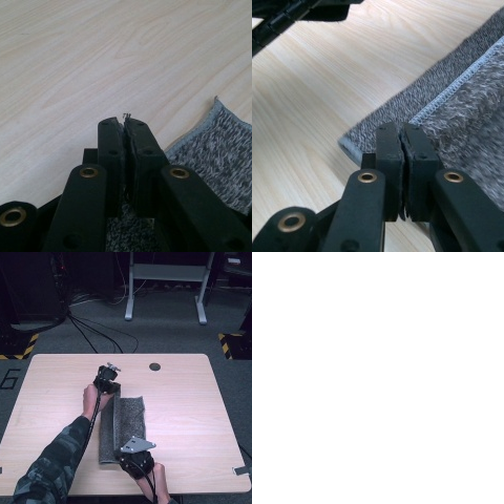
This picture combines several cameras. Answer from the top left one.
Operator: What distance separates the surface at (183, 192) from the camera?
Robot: 2.6 inches.
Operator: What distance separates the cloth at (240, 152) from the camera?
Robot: 6.7 inches.
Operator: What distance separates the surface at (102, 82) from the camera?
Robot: 7.2 inches.
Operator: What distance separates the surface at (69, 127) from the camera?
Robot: 6.5 inches.
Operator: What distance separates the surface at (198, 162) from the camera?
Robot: 6.5 inches.
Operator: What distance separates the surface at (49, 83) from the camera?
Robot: 7.0 inches.
